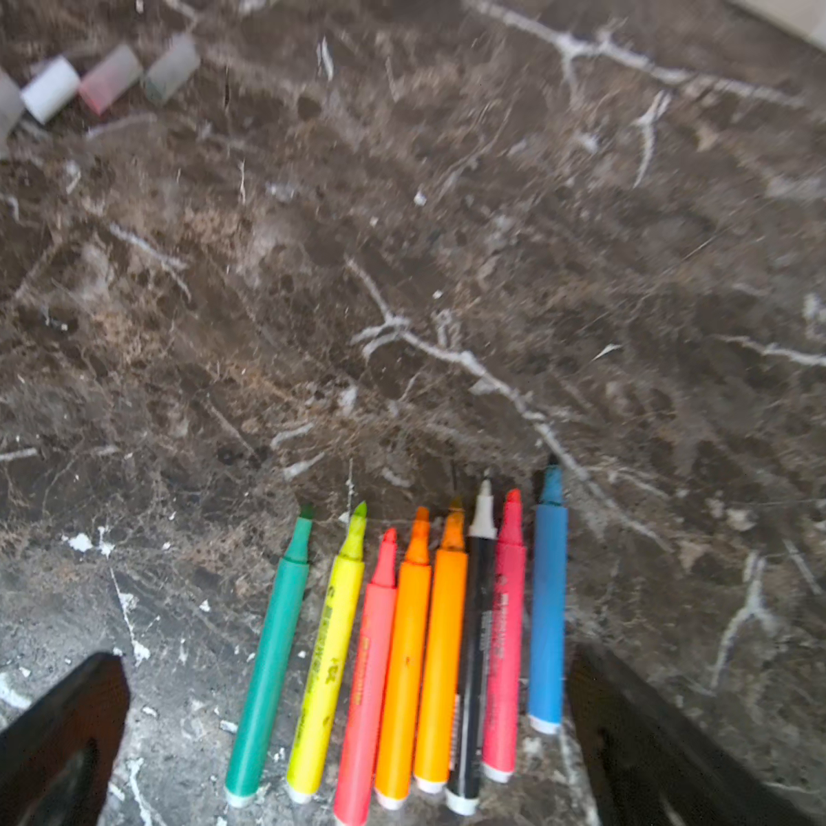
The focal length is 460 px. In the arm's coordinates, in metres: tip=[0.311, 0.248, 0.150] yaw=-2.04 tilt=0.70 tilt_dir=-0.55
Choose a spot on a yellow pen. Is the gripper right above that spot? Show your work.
Yellow pen: pixel (346, 572)
Spot straight below the gripper: (330, 591)
Error right in the picture ≈ 0.007 m
Error up in the picture ≈ 0.008 m
Picture right, in the arm's axes = (cos(yaw), sin(yaw)) = (cos(-2.04), sin(-2.04)) = (-0.452, -0.892)
Picture up, in the arm's axes = (-sin(yaw), cos(yaw)) = (0.892, -0.452)
Move = error right * picture right + error up * picture up = 0.007 * (-0.452, -0.892) + 0.008 * (0.892, -0.452) = (0.004, -0.010) m
Target = tip + move = (0.311, 0.248) + (0.004, -0.010) = (0.315, 0.238) m
Distance to move = sqrt(0.004^2 + (-0.010)^2) = 0.011 m
Lined up (within 0.02 m)? 0.011 < 0.02, so yes
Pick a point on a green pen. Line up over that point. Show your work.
Green pen: pixel (291, 575)
Spot straight below the gripper: (330, 591)
Error right in the picture ≈ -0.019 m
Error up in the picture ≈ 0.007 m
Picture right, in the arm's axes = (cos(yaw), sin(yaw)) = (cos(-2.04), sin(-2.04)) = (-0.452, -0.892)
Picture up, in the arm's axes = (-sin(yaw), cos(yaw)) = (0.892, -0.452)
Move = error right * picture right + error up * picture up = -0.019 * (-0.452, -0.892) + 0.007 * (0.892, -0.452) = (0.015, 0.014) m
Target = tip + move = (0.311, 0.248) + (0.015, 0.014) = (0.326, 0.262) m
Distance to move = sqrt(0.015^2 + 0.014^2) = 0.021 m
Lined up before moving (within 0.02 m)? 0.021 >= 0.02, so no
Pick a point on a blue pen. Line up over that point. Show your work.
Blue pen: pixel (553, 517)
Spot straight below the gripper: (330, 591)
Error right in the picture ≈ 0.111 m
Error up in the picture ≈ 0.033 m
Picture right, in the arm's axes = (cos(yaw), sin(yaw)) = (cos(-2.04), sin(-2.04)) = (-0.452, -0.892)
Picture up, in the arm's axes = (-sin(yaw), cos(yaw)) = (0.892, -0.452)
Move = error right * picture right + error up * picture up = 0.111 * (-0.452, -0.892) + 0.033 * (0.892, -0.452) = (-0.021, -0.114) m
Target = tip + move = (0.311, 0.248) + (-0.021, -0.114) = (0.290, 0.134) m
Distance to move = sqrt((-0.021)^2 + (-0.114)^2) = 0.116 m
Lined up before moving (within 0.02 m)? 0.116 >= 0.02, so no
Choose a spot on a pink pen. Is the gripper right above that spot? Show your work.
Pink pen: pixel (511, 555)
Spot straight below the gripper: (330, 591)
Error right in the picture ≈ 0.088 m
Error up in the picture ≈ 0.016 m
Picture right, in the arm's axes = (cos(yaw), sin(yaw)) = (cos(-2.04), sin(-2.04)) = (-0.452, -0.892)
Picture up, in the arm's axes = (-sin(yaw), cos(yaw)) = (0.892, -0.452)
Move = error right * picture right + error up * picture up = 0.088 * (-0.452, -0.892) + 0.016 * (0.892, -0.452) = (-0.026, -0.086) m
Target = tip + move = (0.311, 0.248) + (-0.026, -0.086) = (0.285, 0.162) m
Distance to move = sqrt((-0.026)^2 + (-0.086)^2) = 0.090 m
Lined up (within 0.02 m)? 0.090 >= 0.02, so no
